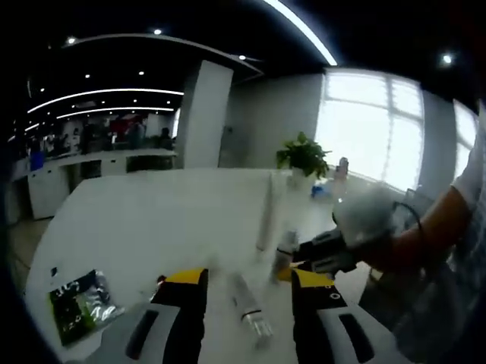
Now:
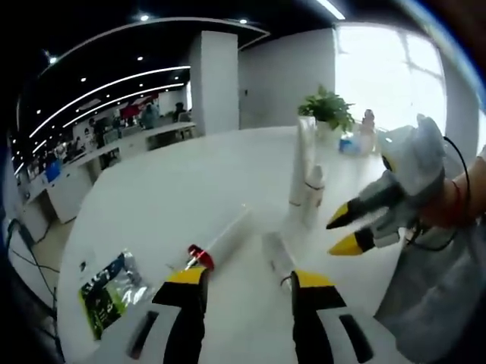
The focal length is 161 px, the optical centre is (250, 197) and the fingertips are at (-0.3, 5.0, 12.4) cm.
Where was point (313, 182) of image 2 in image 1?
[278, 233]
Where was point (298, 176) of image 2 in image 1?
[265, 223]
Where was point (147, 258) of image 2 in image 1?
[118, 281]
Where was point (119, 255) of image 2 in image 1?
[91, 271]
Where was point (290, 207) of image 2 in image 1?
[255, 251]
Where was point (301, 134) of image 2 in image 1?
[272, 188]
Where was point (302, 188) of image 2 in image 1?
[267, 235]
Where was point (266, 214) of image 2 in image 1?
[233, 255]
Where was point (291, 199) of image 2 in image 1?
[257, 244]
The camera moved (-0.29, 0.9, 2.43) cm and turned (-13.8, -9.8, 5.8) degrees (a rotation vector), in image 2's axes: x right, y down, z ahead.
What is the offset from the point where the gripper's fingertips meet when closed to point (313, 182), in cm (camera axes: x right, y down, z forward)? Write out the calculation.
Same point in image 1: (278, 233)
Lens distortion: small
With the camera's turn undone = (278, 233) rotated by (13.8, 9.8, -5.8) degrees = (308, 190)
Shift in y = 190 - 182 = 8 px, too small to triangulate
Depth by eye ≈ 23.9 cm
Right of the camera ≈ 9.8 cm
Down from the camera ≈ -2.3 cm
From the fingertips = (right, down, depth) - fingertips = (9.8, -2.3, 23.9) - (-0.3, 5.0, 12.4) = (10.1, -7.3, 11.5) cm
If I closed now, would that point be between the fingertips? no
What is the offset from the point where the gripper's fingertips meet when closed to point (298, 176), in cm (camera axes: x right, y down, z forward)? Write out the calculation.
Same point in image 1: (265, 223)
Lens distortion: small
With the camera's turn undone = (265, 223) rotated by (13.8, 9.8, -5.8) degrees = (294, 181)
Shift in y = 181 - 176 = 5 px, too small to triangulate
Depth by eye ≈ 25.4 cm
Right of the camera ≈ 7.9 cm
Down from the camera ≈ -3.4 cm
From the fingertips = (right, down, depth) - fingertips = (7.9, -3.4, 25.4) - (-0.3, 5.0, 12.4) = (8.2, -8.4, 13.0) cm
If I closed now, would that point be between the fingertips? no
